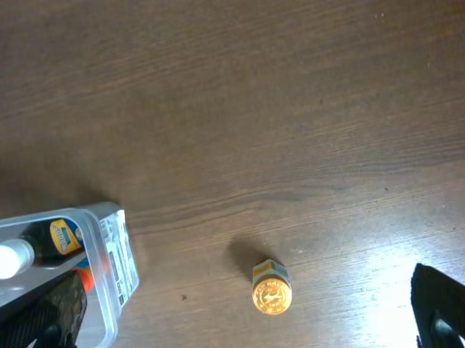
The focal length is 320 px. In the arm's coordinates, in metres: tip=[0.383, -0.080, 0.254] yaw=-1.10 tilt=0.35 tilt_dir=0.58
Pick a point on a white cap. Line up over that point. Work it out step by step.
White cap: pixel (9, 259)
Where the gripper would land: (246, 186)
Gap right in the image ≈ -0.194 m
Gap up in the image ≈ -0.049 m
Image right, in the arm's axes = (cos(yaw), sin(yaw)) = (cos(-1.10), sin(-1.10)) = (0.454, -0.891)
Image up, in the arm's axes = (-sin(yaw), cos(yaw)) = (0.891, 0.454)
Move = gap right × image right + gap up × image up = -0.194 × (0.454, -0.891) + (-0.049) × (0.891, 0.454) = (-0.132, 0.151) m
Goal = tip + move = (0.383, -0.080) + (-0.132, 0.151) = (0.251, 0.071) m
Distance to move = √((-0.132)² + 0.151²) = 0.201 m
Lined up before moving (within 0.02 m)? 0.201 ≥ 0.02, so no
